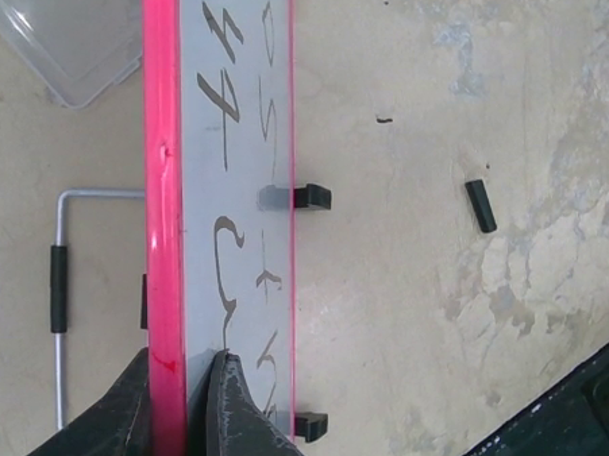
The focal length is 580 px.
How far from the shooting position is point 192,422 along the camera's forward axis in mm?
106

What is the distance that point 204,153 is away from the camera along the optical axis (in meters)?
0.126

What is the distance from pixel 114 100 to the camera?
1.152 ft

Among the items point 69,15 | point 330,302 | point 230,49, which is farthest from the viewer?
point 330,302

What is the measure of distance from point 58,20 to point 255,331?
25.8 centimetres

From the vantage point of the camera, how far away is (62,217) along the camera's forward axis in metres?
0.335

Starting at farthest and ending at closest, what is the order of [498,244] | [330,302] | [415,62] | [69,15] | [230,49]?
[498,244], [415,62], [330,302], [69,15], [230,49]

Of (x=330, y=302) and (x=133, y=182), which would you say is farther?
(x=330, y=302)

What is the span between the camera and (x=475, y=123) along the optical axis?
0.463 metres

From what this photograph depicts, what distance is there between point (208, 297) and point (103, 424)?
0.042 meters

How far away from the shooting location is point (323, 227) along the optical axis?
409 millimetres

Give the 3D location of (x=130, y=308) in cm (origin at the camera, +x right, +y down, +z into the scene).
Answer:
(-11.0, 5.1, 35.2)

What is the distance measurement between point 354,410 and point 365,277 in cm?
9.6

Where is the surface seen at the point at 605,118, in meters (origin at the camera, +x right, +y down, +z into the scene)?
(0.241, -0.088, 0.516)

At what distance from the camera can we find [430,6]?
0.448m

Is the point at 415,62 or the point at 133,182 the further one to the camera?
the point at 415,62

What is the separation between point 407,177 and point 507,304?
5.18 inches

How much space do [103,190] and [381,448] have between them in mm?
269

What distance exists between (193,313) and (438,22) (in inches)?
15.51

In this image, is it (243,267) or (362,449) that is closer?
(243,267)

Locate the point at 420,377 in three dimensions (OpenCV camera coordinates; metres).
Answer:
(0.084, 0.111, 0.440)

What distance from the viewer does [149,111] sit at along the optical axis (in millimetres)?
104

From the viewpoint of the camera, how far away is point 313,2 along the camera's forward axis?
409 millimetres
